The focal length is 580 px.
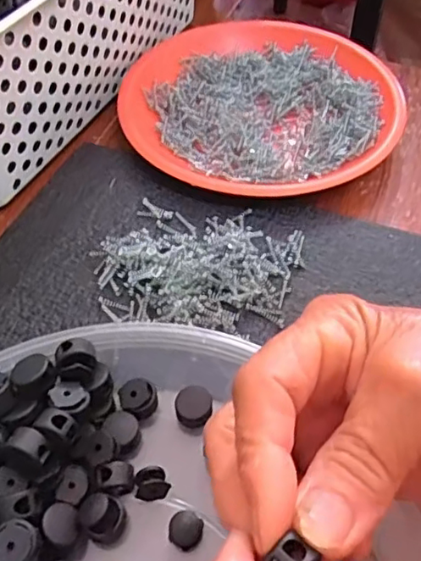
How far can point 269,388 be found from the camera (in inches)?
6.69

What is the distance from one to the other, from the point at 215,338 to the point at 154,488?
0.067 meters

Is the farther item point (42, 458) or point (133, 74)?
point (133, 74)

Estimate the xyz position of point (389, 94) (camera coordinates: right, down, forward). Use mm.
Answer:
(126, -131, 394)

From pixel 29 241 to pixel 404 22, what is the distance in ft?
2.393

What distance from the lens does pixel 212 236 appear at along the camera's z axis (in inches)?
13.28

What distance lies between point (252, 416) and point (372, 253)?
7.61 inches

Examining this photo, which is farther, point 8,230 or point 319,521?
point 8,230

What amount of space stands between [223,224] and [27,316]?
12.1cm

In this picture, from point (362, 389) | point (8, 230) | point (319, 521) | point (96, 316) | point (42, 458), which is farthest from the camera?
point (8, 230)

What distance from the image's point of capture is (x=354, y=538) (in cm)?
15.8

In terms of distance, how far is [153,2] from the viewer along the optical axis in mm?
416

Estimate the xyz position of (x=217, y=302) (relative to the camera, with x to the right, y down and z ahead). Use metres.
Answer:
(0.004, 0.012, 0.311)

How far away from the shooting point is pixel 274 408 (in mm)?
168

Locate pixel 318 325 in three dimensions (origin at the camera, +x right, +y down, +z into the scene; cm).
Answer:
(3.6, 1.5, 18.8)

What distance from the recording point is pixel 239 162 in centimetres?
38.2

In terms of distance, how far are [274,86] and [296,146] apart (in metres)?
0.061

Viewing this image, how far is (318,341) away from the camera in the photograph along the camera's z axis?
0.600 ft

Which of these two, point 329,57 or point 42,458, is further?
point 329,57

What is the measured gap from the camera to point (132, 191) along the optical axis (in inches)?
14.40

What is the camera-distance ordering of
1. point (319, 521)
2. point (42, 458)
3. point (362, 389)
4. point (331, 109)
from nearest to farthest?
point (319, 521)
point (362, 389)
point (42, 458)
point (331, 109)

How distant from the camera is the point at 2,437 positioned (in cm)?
23.4

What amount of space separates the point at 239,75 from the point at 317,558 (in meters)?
0.362
